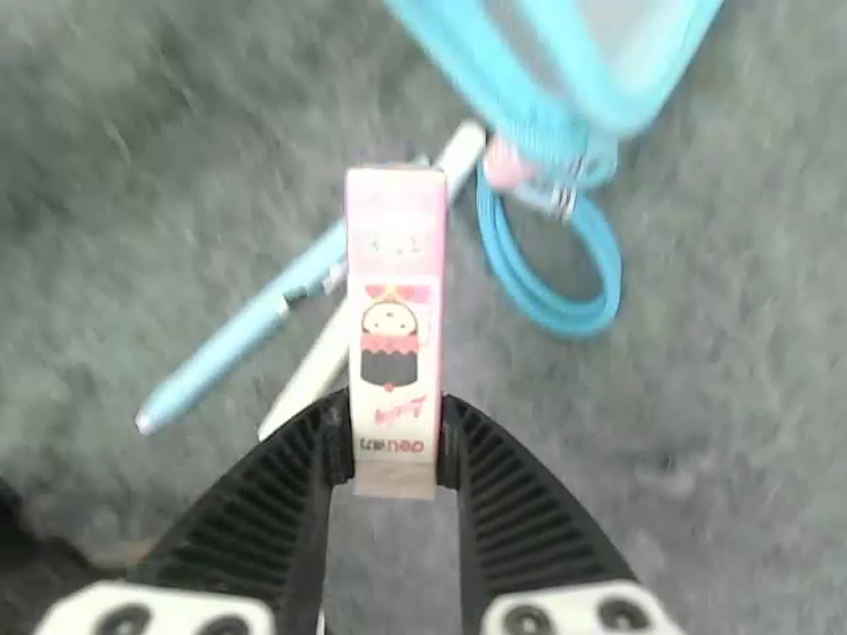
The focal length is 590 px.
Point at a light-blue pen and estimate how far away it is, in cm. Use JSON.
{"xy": [254, 323], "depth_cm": 22.2}
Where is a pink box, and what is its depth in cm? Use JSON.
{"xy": [395, 205], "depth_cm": 10.6}
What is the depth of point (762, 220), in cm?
25.1
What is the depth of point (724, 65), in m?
0.237
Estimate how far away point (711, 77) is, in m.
0.237
